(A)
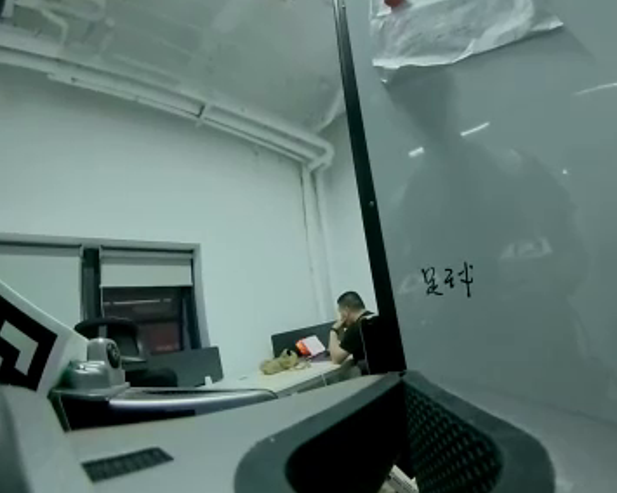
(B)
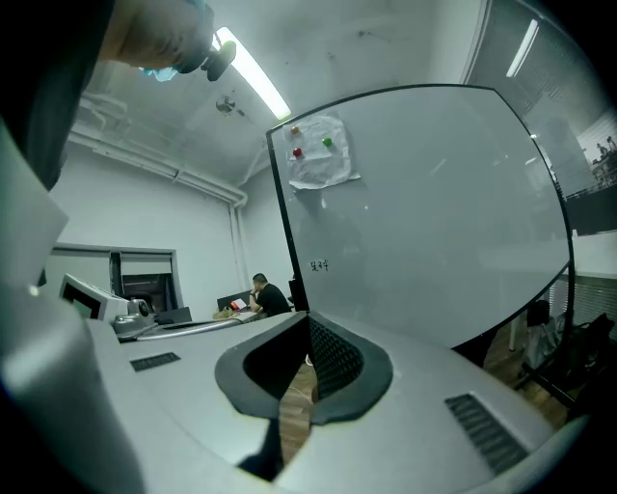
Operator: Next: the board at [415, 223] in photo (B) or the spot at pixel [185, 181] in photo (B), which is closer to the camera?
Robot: The board at [415, 223] in photo (B).
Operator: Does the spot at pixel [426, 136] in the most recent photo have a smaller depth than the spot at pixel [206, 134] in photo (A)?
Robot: Yes.
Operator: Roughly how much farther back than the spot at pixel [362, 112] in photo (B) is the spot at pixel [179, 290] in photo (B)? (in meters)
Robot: 1.13 m.
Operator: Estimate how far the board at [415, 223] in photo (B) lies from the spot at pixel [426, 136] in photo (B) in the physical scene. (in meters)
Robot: 0.29 m.
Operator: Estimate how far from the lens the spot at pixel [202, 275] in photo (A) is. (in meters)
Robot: 2.14 m.
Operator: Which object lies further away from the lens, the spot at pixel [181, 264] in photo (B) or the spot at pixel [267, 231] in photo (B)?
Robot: The spot at pixel [267, 231] in photo (B).
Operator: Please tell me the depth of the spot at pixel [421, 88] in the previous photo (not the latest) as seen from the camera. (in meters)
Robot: 0.23 m.
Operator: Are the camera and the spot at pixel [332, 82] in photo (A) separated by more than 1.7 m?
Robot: Yes.
